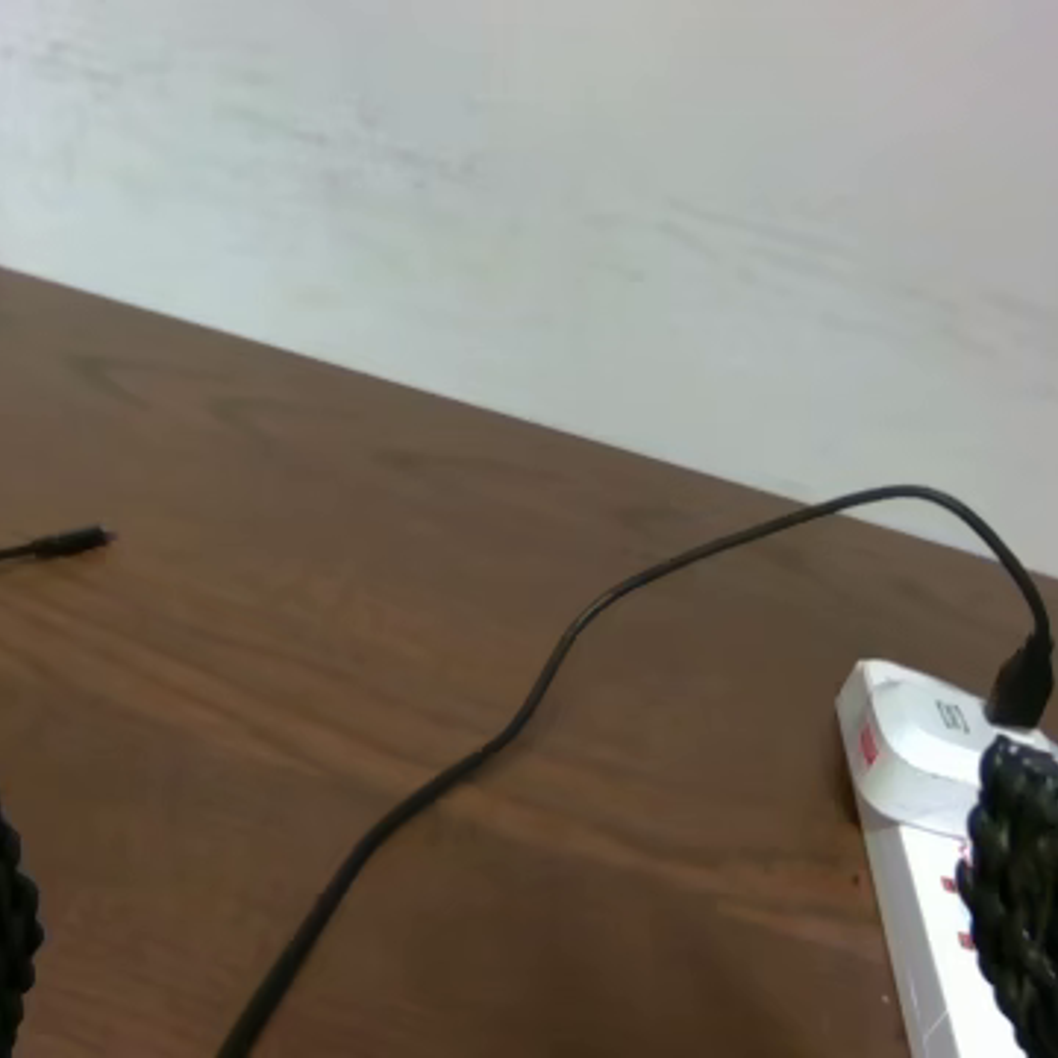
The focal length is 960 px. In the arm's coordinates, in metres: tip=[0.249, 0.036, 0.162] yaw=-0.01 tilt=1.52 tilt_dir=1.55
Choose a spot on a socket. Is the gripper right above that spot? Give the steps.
Socket: at (918, 800)
Going straight down, the gripper lands: below the picture
Gap right in the picture ≈ 0.181 m
Gap up in the picture ≈ 0.178 m
Picture right, in the arm's axes = (cos(yaw), sin(yaw)) = (cos(-0.01), sin(-0.01)) = (1.000, -0.010)
Picture up, in the arm's axes = (-sin(yaw), cos(yaw)) = (0.010, 1.000)
Move = gap right × picture right + gap up × picture up = 0.181 × (1.000, -0.010) + 0.178 × (0.010, 1.000) = (0.183, 0.176) m
Goal = tip + move = (0.249, 0.036) + (0.183, 0.176) = (0.432, 0.212) m
Distance to move = √(0.183² + 0.176²) = 0.254 m
Lined up (within 0.02 m)? 0.254 ≥ 0.02, so no
